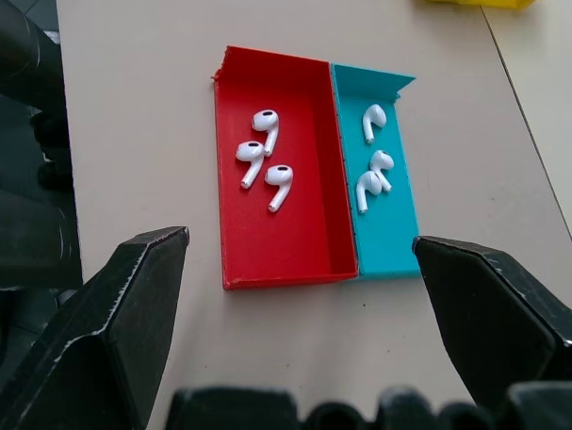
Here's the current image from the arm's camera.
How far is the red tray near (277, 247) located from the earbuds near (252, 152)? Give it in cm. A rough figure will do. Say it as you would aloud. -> Six centimetres.
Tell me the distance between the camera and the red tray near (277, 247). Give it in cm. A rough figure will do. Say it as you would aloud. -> Twenty-three centimetres.
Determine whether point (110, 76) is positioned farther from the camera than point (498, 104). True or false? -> False.
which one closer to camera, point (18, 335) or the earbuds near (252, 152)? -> The earbuds near (252, 152).
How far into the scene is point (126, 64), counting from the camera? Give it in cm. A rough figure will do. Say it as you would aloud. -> Twenty-four centimetres.
